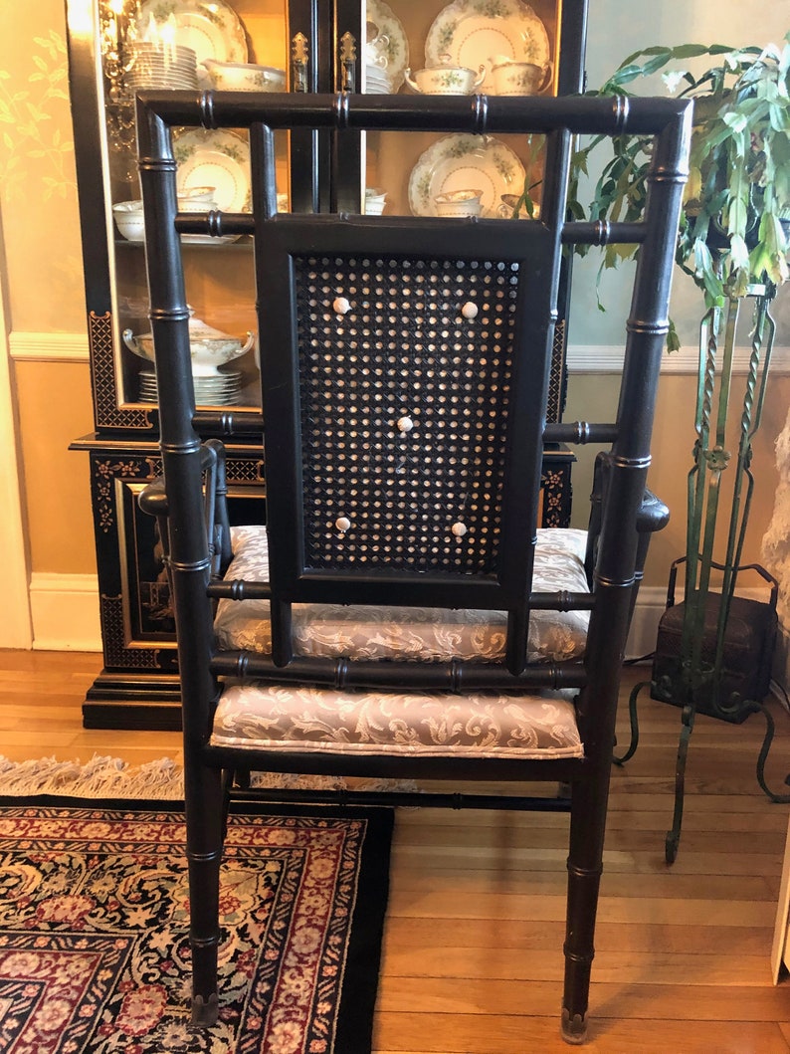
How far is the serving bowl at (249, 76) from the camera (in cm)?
177.1
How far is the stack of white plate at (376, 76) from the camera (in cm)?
179.9
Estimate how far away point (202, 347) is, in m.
1.915
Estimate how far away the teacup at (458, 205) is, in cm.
187.5
